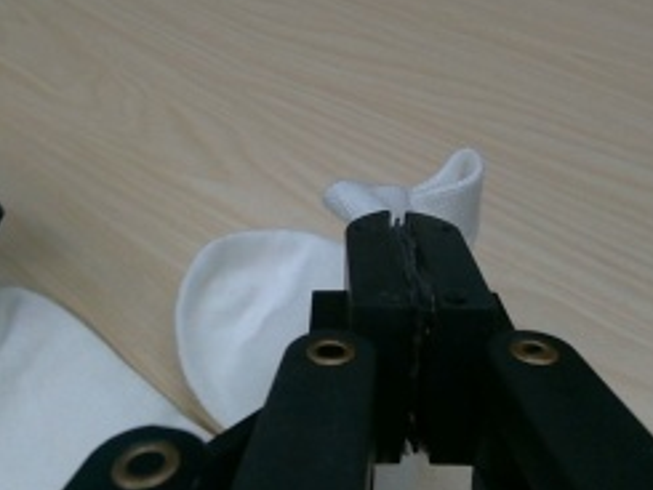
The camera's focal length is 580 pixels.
Operator: Report the depth difference of the surface at 59,30 with respect to the surface at 435,392. Give it in meters. A rough figure will do. Tell me briefly.
Robot: Roughly 0.28 m.
Operator: Farther one, the surface at 198,355 or the surface at 390,158? Tell me briefly.
Robot: It would be the surface at 390,158.
Operator: Could you estimate how far the surface at 190,198 is from the camera in meters? A rough figure will do. Tell me briefly.
Robot: 0.26 m, roughly.
Operator: How far does the camera sit from the surface at 315,179 in meters? A rough figure will do. Tell me briefly.
Robot: Somewhere near 0.26 m.
Operator: What's the range from the camera to the surface at 502,267 in meters? A rough figure will do. Tell me briefly.
Robot: Depth: 0.23 m.
